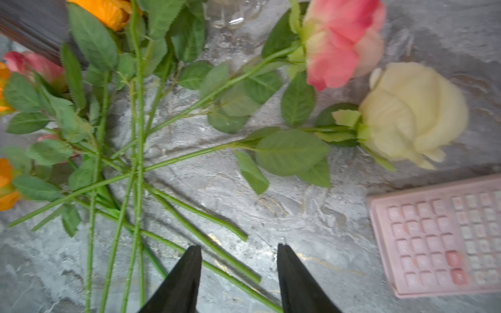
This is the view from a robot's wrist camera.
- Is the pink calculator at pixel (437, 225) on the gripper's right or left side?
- right
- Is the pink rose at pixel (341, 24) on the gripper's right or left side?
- right
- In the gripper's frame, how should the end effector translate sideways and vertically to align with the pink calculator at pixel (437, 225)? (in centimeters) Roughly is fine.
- right 16 centimeters, then down 3 centimeters
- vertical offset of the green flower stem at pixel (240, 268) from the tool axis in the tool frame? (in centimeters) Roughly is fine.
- down 11 centimeters
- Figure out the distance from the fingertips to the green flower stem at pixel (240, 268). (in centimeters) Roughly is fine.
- 12 centimeters
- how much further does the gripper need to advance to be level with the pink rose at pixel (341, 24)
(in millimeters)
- 94 millimeters
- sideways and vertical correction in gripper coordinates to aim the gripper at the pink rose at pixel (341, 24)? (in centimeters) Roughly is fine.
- right 7 centimeters, then up 11 centimeters
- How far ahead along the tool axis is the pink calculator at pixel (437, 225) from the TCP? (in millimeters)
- 44 millimeters
